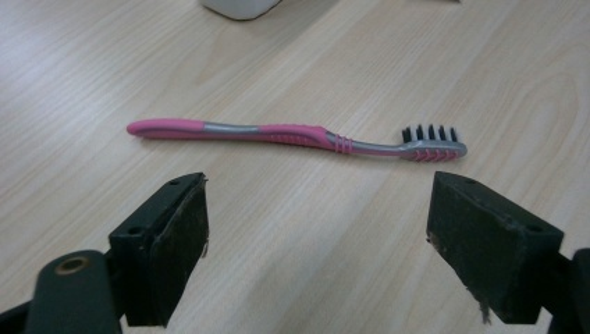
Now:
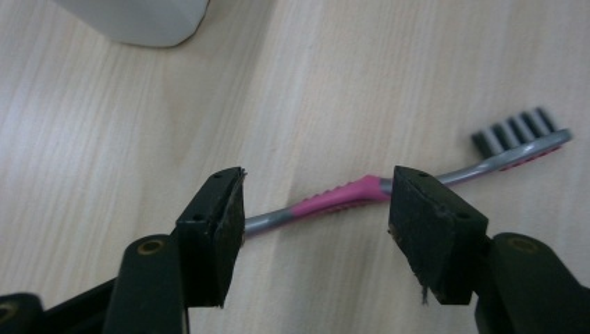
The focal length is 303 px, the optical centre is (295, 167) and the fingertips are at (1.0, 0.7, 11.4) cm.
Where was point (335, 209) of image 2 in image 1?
[288, 140]
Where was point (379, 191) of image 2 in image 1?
[323, 136]
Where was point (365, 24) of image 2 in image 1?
[365, 52]
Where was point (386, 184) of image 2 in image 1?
[330, 135]
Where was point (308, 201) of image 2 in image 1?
[271, 125]
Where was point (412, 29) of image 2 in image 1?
[394, 65]
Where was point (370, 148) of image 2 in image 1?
[333, 119]
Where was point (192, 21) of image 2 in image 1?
[257, 9]
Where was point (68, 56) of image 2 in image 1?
[165, 2]
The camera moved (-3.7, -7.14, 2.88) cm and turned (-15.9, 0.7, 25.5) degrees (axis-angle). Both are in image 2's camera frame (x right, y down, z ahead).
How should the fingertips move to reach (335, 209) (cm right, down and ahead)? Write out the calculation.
In image 1: (288, 140)
Lens distortion: small
Without the rotation = (288, 140) rotated by (15.9, -0.7, -25.5) degrees = (253, 61)
Parallax in y = 61 − 209 = -148 px
Pixels from centre = 61 − 167 = -106 px
Depth = (focal length × move down − pixels from centre × move ahead) ÷ parallax = (303 × (-7.14) − (-106) × 2.88) ÷ (-148) = (-2163.42 − (-305.28)) ÷ (-148) = -1858.14 ÷ (-148) = 12.6 cm
Right of the camera = (x − centre x) × depth ÷ focal length = (335 − 295) × 12.6 ÷ 303 = 1.7 cm
Down from the camera = (y − centre y) × depth ÷ focal length = (209 − 167) × 12.6 ÷ 303 = 1.7 cm
From the fingertips = (right, down, depth) − fingertips = (1.7, 1.7, 12.6) − (1.0, 0.7, 11.4) = (0.7, 1.0, 1.2) cm
Would the fingertips close on that exact spot? maybe
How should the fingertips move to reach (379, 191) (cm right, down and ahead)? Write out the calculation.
In image 1: (323, 136)
Lens distortion: small
Without the rotation = (323, 136) rotated by (15.9, -0.7, -25.5) degrees = (285, 40)
Parallax in y = 40 − 191 = -151 px
Pixels from centre = 40 − 167 = -127 px
Depth = (focal length × move down − pixels from centre × move ahead) ÷ parallax = (303 × (-7.14) − (-127) × 2.88) ÷ (-151) = (-2163.42 − (-365.76)) ÷ (-151) = -1797.66 ÷ (-151) = 11.9 cm
Right of the camera = (x − centre x) × depth ÷ focal length = (379 − 295) × 11.9 ÷ 303 = 3.3 cm
Down from the camera = (y − centre y) × depth ÷ focal length = (191 − 167) × 11.9 ÷ 303 = 0.9 cm
From the fingertips = (right, down, depth) − fingertips = (3.3, 0.9, 11.9) − (1.0, 0.7, 11.4) = (2.3, 0.2, 0.5) cm
Would the fingertips close on that exact spot? maybe
